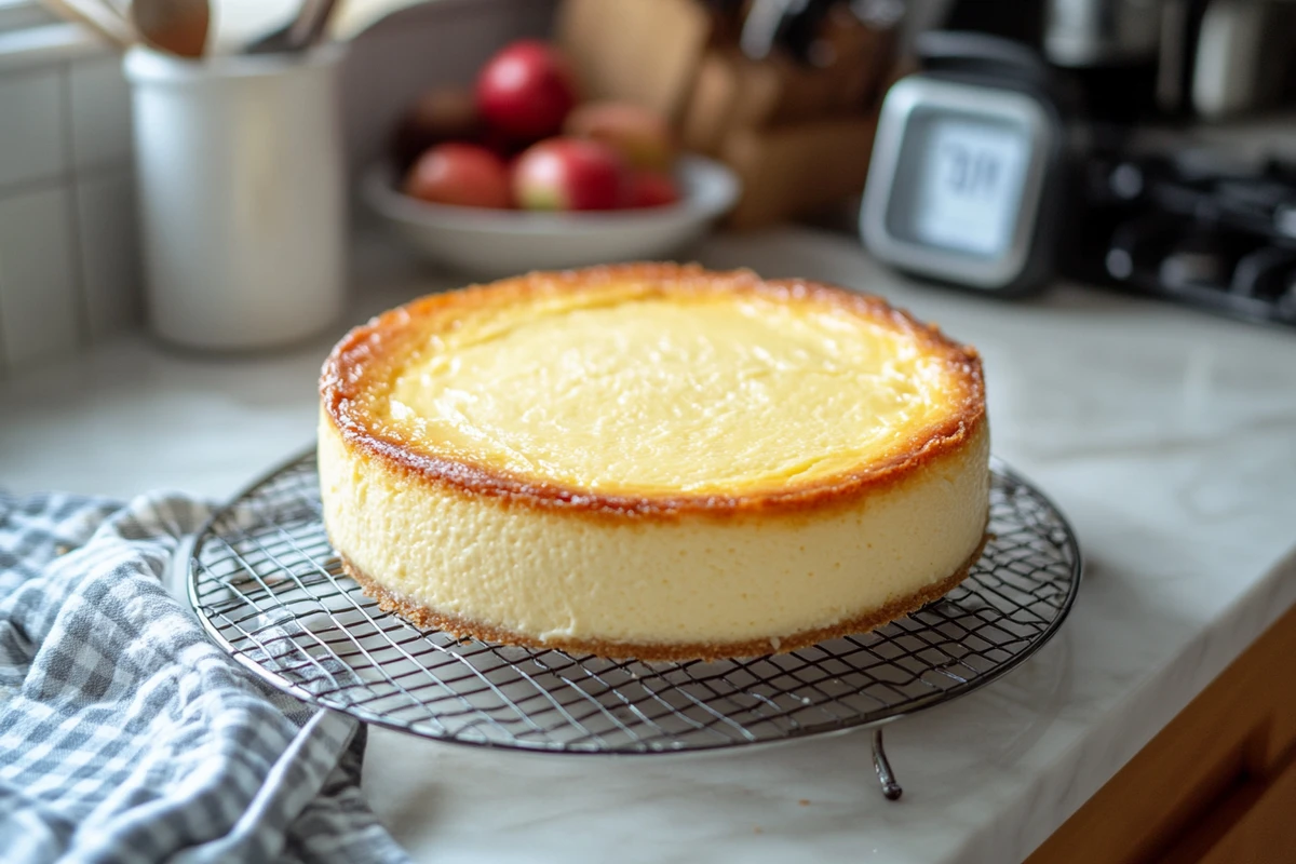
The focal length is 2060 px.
(1) Can you tell how far the golden brown crust near (636, 507) is from the camera?
1) 28 cm
2) 76 cm
3) 17 cm
4) 46 cm
Solution: 2
(2) Between the white utensil crock near (239, 196) and the wire cooling rack near (604, 697), how far is it?
1) 18 cm
2) 38 cm
Solution: 2
(3) In the actual world, the digital kitchen timer near (968, 167) is how far from the point at (23, 319)?
1) 36 cm
2) 72 cm
3) 51 cm
Solution: 3
(4) I want to know how far the white ceramic bowl near (553, 231) is from the camera.
1) 110 cm
2) 214 cm
Solution: 1
